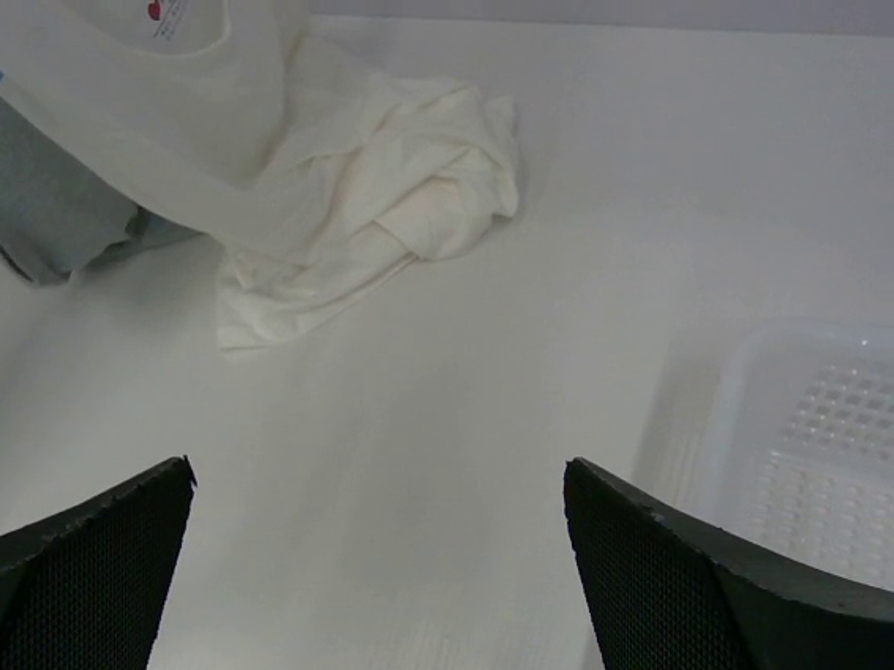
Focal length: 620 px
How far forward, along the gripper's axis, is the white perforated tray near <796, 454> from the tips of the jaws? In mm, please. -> 139mm
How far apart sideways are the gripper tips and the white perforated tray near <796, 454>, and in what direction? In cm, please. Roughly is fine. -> right 27cm
